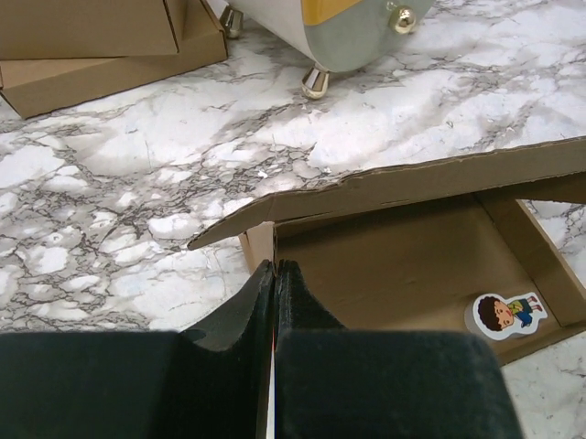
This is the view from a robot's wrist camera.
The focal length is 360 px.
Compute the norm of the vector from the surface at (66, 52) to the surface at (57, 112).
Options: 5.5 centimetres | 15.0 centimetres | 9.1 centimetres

5.5 centimetres

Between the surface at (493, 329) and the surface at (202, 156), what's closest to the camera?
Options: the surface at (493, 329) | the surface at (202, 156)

the surface at (493, 329)

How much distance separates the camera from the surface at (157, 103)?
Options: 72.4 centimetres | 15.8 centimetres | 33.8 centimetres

33.8 centimetres

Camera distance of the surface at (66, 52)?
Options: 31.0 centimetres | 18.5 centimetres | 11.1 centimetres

31.0 centimetres

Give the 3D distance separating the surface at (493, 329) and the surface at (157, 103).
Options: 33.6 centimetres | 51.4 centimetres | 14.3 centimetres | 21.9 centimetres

33.6 centimetres

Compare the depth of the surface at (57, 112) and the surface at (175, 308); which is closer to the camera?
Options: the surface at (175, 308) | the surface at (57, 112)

the surface at (175, 308)

